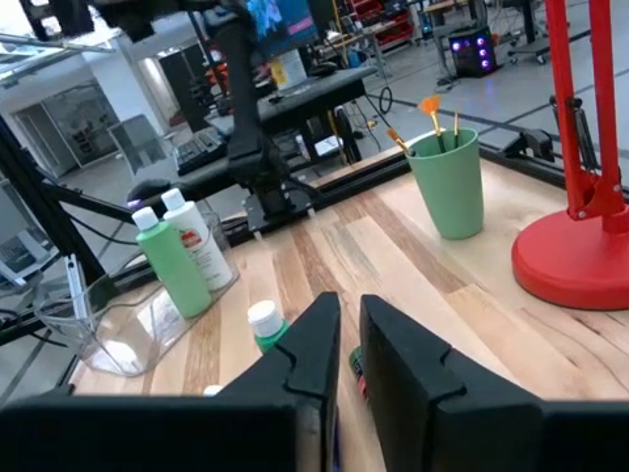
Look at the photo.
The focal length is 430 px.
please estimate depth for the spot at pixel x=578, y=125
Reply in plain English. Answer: The z-distance from the camera to the spot at pixel x=578, y=125 is 35 centimetres.
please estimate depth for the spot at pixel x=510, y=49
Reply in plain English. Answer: The z-distance from the camera to the spot at pixel x=510, y=49 is 473 centimetres.
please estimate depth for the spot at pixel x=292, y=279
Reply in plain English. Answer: The z-distance from the camera to the spot at pixel x=292, y=279 is 61 centimetres.
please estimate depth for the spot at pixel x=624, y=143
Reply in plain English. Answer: The z-distance from the camera to the spot at pixel x=624, y=143 is 236 centimetres.
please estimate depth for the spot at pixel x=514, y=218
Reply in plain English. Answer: The z-distance from the camera to the spot at pixel x=514, y=218 is 55 centimetres.
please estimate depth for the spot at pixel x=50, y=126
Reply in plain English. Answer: The z-distance from the camera to the spot at pixel x=50, y=126 is 461 centimetres.
